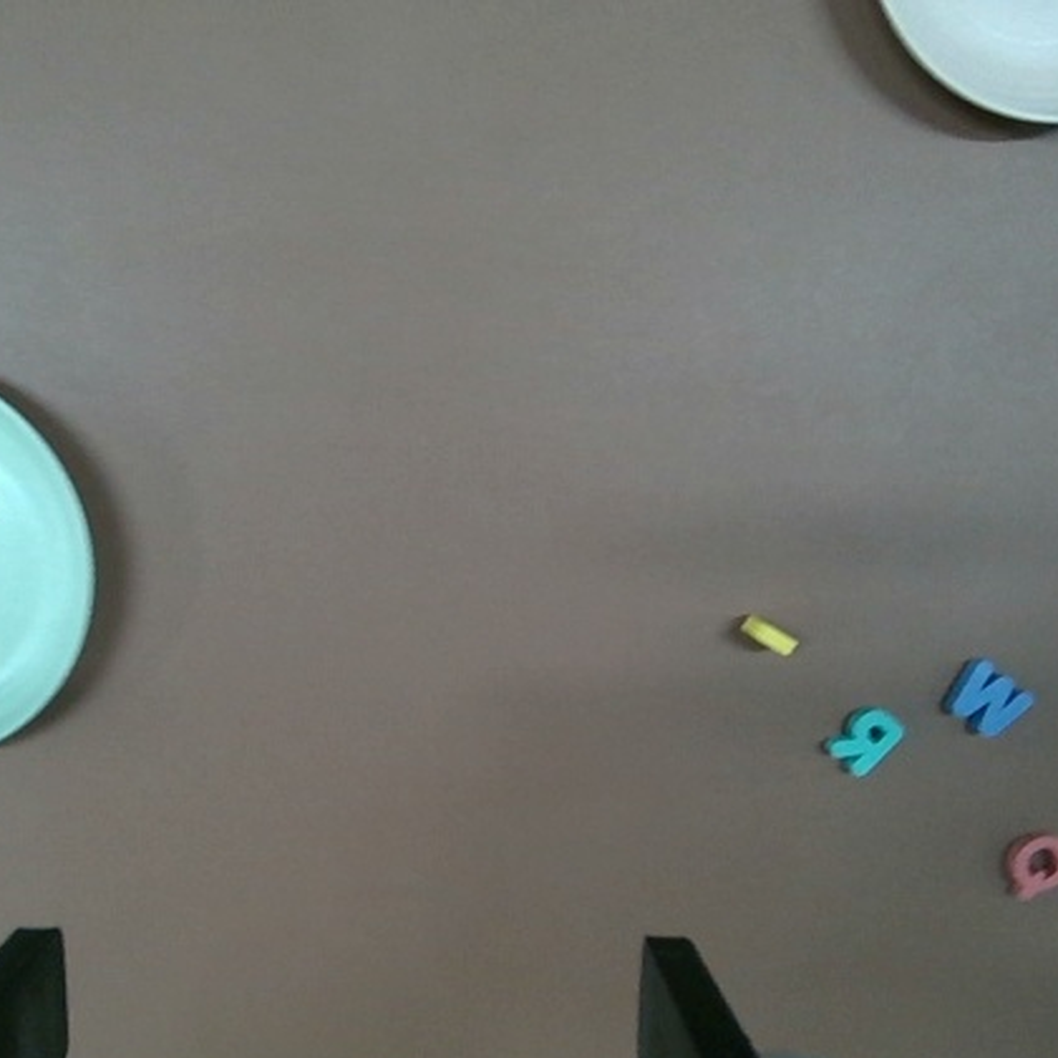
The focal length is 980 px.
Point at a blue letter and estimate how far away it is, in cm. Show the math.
Pixel: (988, 699)
Edge pixels: (957, 678), (1013, 721)
Apparent size = sqrt((1013 - 957)^2 + (721 - 678)^2) = 71 px
Actual size: about 3.9 cm
Distance = focal length * actual size / apparent size = 980 * 3.9 / 71 = 53.8 cm
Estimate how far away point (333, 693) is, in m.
0.506
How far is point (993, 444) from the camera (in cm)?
48.7
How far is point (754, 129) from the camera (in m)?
0.454
